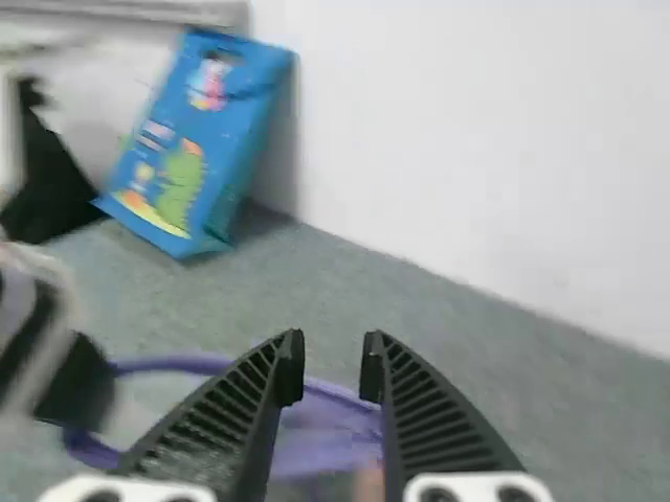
From the camera, how far is the white wall at pixel (471, 135)? In millimeters, please. 432 mm.
How far away does the blue bag at pixel (194, 141) sit from the point where this was shot? In millimeters, please. 552 mm.
From this vantage point, how far off is the spot at pixel (645, 351)? In millimeters, please. 412 mm.
Which is farther from the spot the photo was taken from, the spot at pixel (218, 180) or the spot at pixel (521, 255)? The spot at pixel (218, 180).
Estimate the camera's range to the spot at pixel (221, 107). In millimeters, please. 540 mm.
how about the spot at pixel (353, 192), is it farther than 1000 mm from the camera No.
